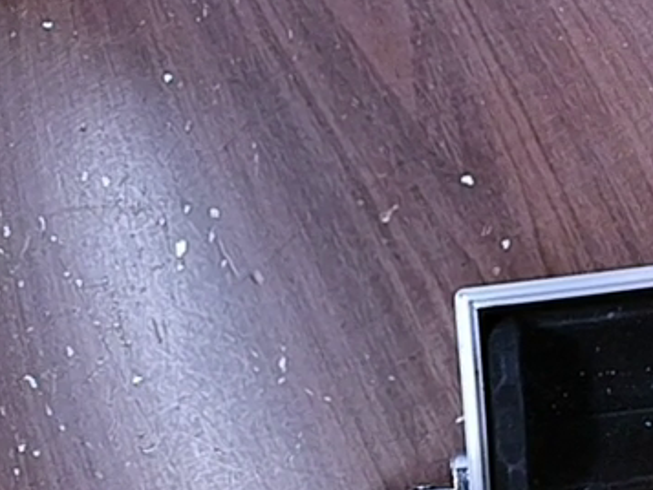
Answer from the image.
* **distance from camera to pixel column 59, row 26 (cm):** 22.9
* **measured depth of pixel column 372, row 121 (cm):** 18.6
* **pixel column 617, row 487 camera depth (cm):** 13.1
